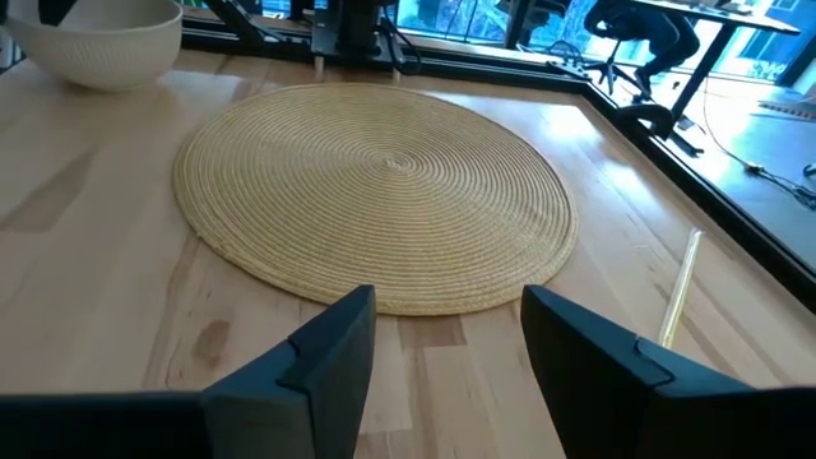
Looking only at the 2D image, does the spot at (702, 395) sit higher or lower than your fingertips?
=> lower
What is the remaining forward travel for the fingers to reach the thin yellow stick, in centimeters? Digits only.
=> 21.1
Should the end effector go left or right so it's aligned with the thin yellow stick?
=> right
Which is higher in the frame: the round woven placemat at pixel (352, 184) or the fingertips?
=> the round woven placemat at pixel (352, 184)
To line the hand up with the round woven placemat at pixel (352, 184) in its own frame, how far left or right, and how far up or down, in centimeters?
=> left 6.4, then down 3.0
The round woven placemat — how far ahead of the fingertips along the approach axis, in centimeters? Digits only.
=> 24.8
